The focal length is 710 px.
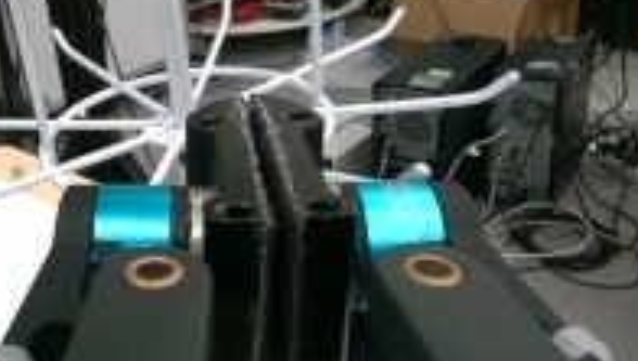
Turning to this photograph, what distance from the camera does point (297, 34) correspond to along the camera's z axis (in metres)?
3.07

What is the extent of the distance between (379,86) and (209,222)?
1.57 m

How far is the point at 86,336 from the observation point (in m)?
0.06

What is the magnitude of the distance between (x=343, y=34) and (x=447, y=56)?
1.34 metres

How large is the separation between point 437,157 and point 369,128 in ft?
0.86

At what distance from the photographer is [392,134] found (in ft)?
5.56

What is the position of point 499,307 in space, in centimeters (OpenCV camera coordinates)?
(1.6, 1.1, 7.0)

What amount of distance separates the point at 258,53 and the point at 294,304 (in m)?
2.93

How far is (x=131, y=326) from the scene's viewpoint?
61 millimetres

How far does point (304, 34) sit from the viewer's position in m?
3.07

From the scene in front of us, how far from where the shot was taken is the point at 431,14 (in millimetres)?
2667

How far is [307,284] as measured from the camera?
0.08 meters

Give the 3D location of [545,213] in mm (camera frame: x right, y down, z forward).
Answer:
(498, 70, 1750)

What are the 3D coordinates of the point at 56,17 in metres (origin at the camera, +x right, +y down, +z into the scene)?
(-0.541, -0.338, 1.384)

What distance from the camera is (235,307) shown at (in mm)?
83

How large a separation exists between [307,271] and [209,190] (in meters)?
0.02

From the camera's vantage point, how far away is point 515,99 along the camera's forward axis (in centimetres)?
167.9
